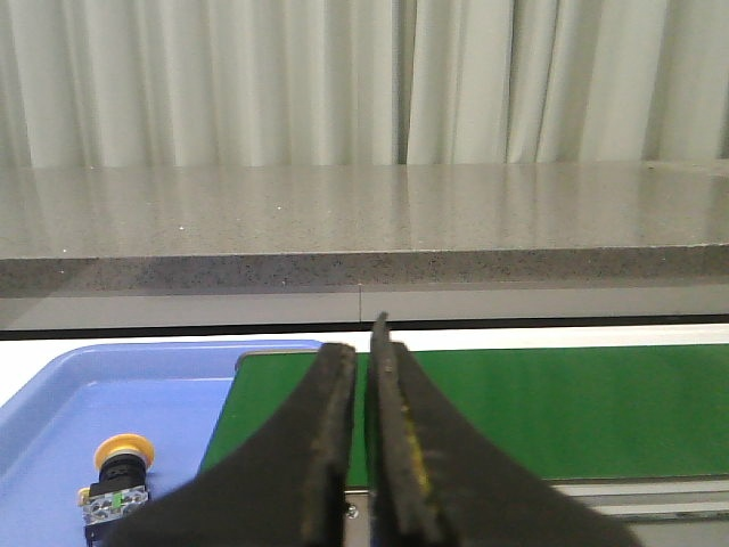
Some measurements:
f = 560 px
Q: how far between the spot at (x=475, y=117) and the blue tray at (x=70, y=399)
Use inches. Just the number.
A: 30.4
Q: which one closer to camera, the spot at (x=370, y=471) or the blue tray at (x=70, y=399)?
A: spot at (x=370, y=471)
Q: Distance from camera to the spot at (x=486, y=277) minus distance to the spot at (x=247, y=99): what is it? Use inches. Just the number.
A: -15.6
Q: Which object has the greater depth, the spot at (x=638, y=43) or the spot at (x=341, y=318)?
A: spot at (x=638, y=43)
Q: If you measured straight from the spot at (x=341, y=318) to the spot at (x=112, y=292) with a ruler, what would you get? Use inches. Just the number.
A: 9.8
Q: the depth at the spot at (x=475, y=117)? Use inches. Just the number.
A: 39.5
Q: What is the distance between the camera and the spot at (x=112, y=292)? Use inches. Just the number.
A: 24.0
